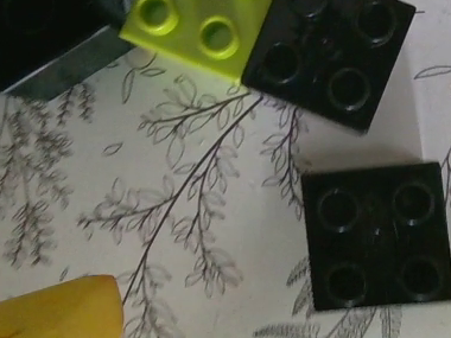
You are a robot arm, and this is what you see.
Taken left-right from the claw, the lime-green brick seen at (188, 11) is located 26 millimeters left.
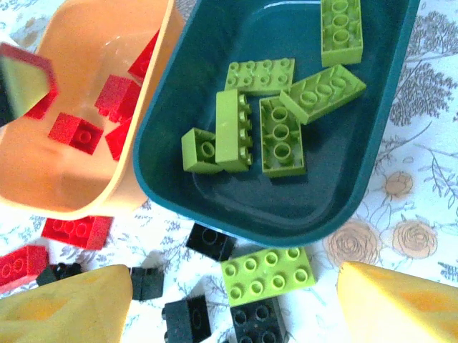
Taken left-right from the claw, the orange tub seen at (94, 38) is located 166 millimeters left.
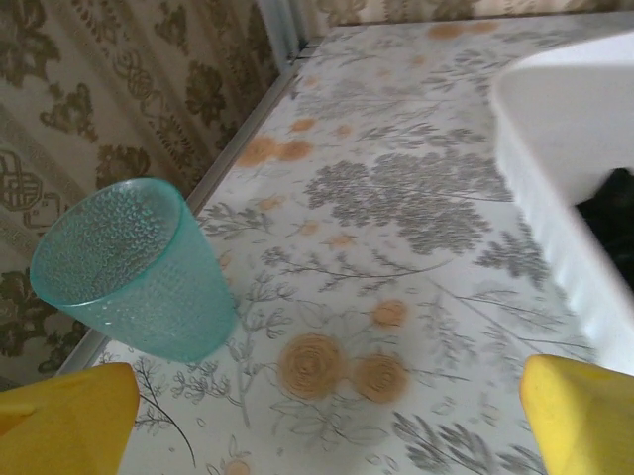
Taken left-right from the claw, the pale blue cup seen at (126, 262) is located 109 millimeters left.
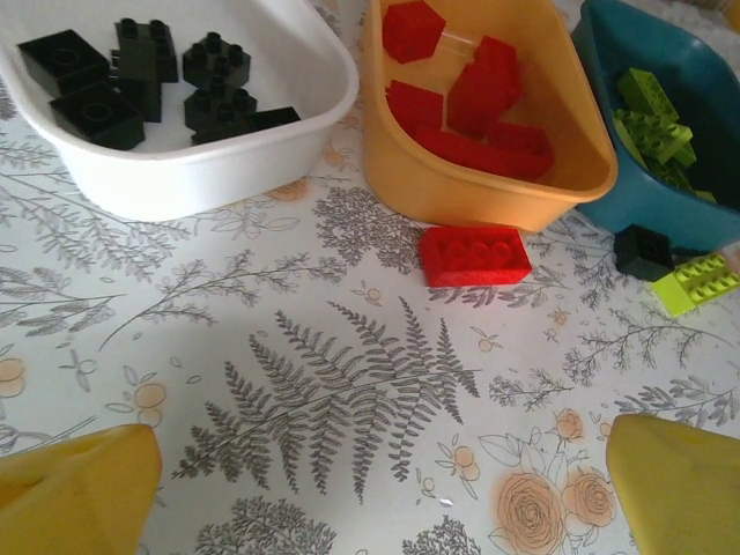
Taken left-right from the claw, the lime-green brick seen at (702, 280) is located 240 millimeters right.
